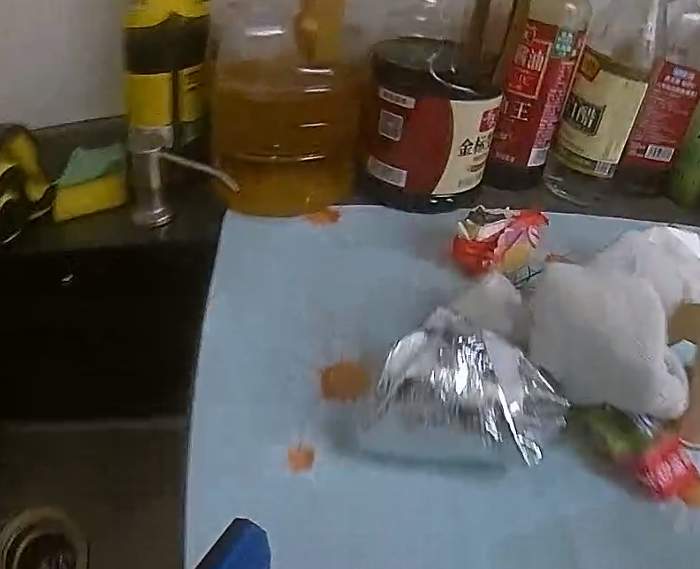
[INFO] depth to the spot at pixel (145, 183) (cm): 37
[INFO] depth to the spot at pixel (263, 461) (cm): 24
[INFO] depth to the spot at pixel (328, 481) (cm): 24
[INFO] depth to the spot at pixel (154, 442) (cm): 46
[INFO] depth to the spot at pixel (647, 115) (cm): 41
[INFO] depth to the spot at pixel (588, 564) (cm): 20
